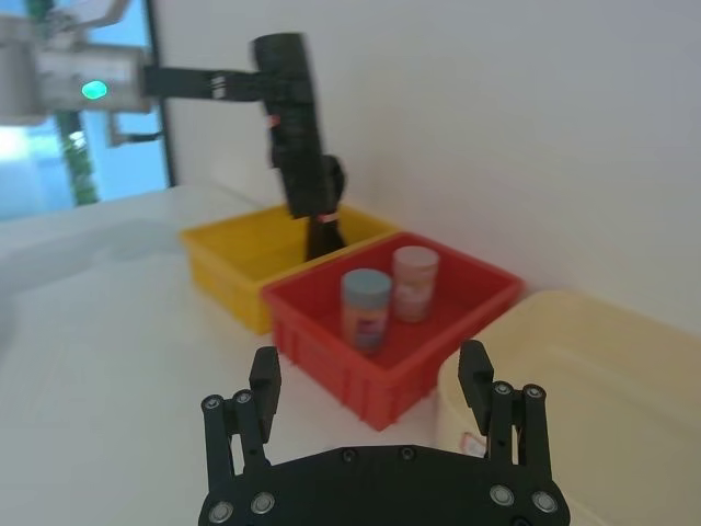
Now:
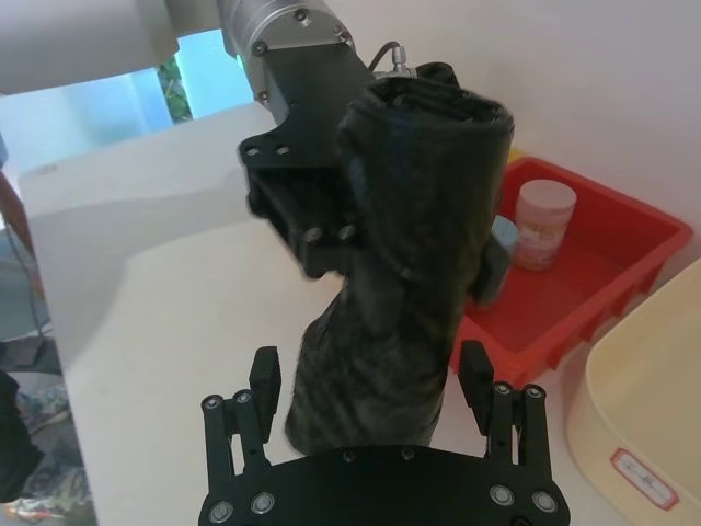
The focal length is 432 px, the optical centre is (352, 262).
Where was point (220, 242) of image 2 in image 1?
[123, 305]
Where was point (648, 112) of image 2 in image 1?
[483, 194]
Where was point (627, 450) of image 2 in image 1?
[470, 433]
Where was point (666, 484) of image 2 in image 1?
hidden
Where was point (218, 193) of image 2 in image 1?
[124, 262]
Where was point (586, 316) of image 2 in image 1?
[442, 342]
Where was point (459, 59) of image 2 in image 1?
[346, 155]
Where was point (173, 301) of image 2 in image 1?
[69, 359]
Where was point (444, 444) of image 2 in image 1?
hidden
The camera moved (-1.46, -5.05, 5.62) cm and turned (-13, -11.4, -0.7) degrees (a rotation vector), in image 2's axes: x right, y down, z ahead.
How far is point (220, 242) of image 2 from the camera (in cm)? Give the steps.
Match in image 1: (123, 305)
Lens distortion: small
Corrected for the turn = (123, 305) rotated by (13, 11.4, 0.7) degrees = (224, 205)
Parallax in y = 205 − 242 = -37 px
Pixels from centre = 205 − 262 = -57 px
Depth = (focal length × move down − pixels from centre × move ahead) / parallax = (432 × (-5.05) − (-57) × 5.62) / (-37) = (-2181.6 − (-320.34)) / (-37) = -1861.26 / (-37) = 50.3 cm
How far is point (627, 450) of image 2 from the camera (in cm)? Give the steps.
Match in image 1: (470, 433)
Lens distortion: small
Corrected for the turn = (470, 433) rotated by (13, 11.4, 0.7) degrees = (557, 337)
Parallax in y = 337 − 450 = -113 px
Pixels from centre = 337 − 262 = 75 px
Depth = (focal length × move down − pixels from centre × move ahead) / parallax = (432 × (-5.05) − 75 × 5.62) / (-113) = (-2181.6 − 421.5) / (-113) = -2603.1 / (-113) = 23.0 cm
